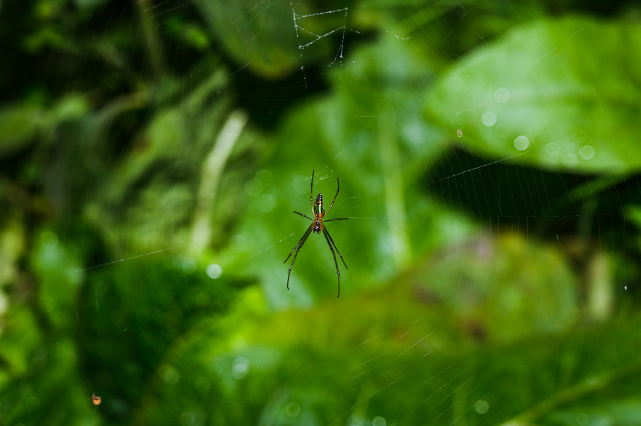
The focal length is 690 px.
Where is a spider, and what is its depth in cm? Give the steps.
Location: (318, 228)
Endpoints: (313, 171), (337, 296)
Span in the image = sqrt((337 - 313)**2 + (296 - 171)**2) = 127 px
Real span ~ 3.1 cm
Depth = focal length * real span / span in the image = 690 * 3.1 / 127 = 16.8 cm
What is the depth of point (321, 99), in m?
0.167
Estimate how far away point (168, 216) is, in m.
0.167
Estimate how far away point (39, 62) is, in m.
0.175
